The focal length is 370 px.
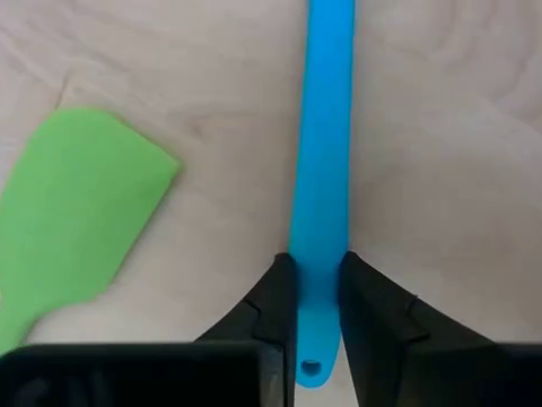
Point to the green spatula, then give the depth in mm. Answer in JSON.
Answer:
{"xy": [75, 221], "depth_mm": 102}

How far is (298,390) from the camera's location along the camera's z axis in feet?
0.390

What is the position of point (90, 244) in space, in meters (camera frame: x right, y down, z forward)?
(-0.051, 0.012, 0.105)

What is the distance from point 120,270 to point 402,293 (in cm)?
7.9

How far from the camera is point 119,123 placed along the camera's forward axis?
0.096 meters

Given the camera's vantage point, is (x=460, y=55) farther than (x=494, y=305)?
No

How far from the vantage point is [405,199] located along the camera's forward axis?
0.332ft

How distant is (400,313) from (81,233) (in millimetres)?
86

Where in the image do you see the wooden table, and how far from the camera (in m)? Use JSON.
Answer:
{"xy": [482, 170], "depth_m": 0.099}

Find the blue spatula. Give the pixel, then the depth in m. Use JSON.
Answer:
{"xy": [325, 147], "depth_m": 0.091}

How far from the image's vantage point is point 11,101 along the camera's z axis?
0.095m

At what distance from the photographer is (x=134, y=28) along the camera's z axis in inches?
3.53

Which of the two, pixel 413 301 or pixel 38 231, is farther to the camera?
pixel 38 231

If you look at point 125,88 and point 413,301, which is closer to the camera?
point 413,301

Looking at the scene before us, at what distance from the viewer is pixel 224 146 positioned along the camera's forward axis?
0.098 metres

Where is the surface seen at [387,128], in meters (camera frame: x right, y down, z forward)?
(0.031, -0.020, 0.096)

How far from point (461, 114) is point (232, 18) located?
0.063 metres

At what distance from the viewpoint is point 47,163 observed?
0.098 metres

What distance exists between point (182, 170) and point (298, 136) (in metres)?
0.033

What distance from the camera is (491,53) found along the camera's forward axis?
9.0 centimetres
